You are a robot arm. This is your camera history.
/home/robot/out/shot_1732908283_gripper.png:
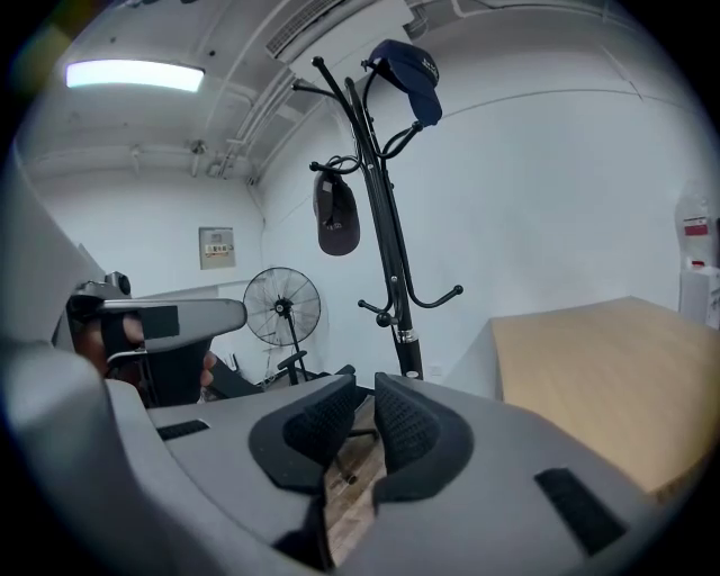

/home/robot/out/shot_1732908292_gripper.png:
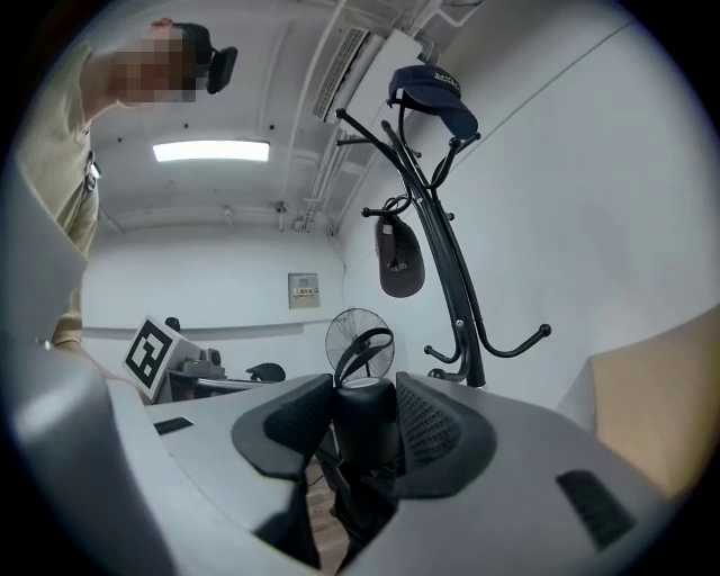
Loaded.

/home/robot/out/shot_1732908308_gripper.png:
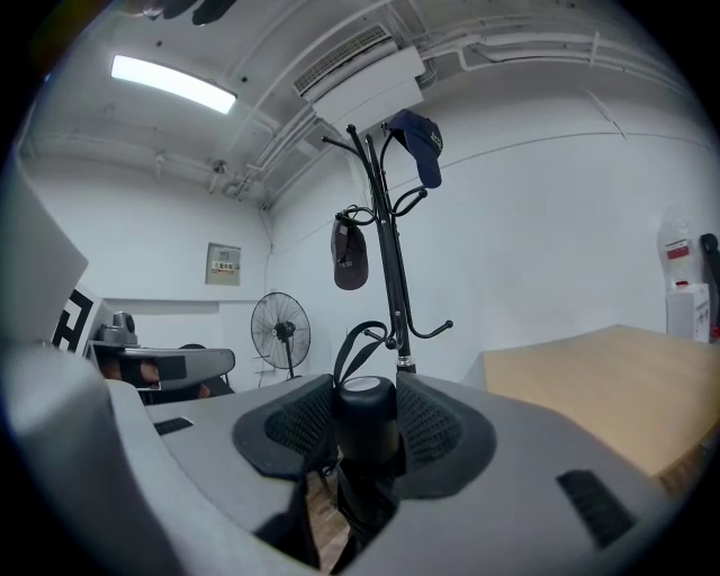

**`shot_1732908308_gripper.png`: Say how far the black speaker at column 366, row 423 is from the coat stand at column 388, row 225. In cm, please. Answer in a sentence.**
The distance is about 45.1 cm.

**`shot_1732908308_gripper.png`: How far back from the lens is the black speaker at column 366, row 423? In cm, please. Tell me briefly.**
9.5 cm or so.

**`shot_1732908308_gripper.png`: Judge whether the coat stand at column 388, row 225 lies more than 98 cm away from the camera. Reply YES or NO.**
NO

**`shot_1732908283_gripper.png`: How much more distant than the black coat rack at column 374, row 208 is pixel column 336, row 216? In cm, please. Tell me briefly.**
Around 19.0 cm deeper.

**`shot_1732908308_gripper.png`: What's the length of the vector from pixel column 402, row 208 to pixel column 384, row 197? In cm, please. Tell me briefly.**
Somewhere around 104.9 cm.

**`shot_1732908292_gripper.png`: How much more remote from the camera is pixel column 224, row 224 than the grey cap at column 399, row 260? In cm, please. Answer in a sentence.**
Depth difference is 178.1 cm.

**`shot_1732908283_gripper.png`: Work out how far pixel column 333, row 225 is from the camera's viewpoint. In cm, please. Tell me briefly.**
53.3 cm or so.

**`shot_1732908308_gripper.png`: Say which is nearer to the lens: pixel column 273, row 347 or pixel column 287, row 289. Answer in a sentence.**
Pixel column 273, row 347 is closest.

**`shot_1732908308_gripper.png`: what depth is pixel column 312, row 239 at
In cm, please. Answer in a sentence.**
It's roughly 199.1 cm from the lens.

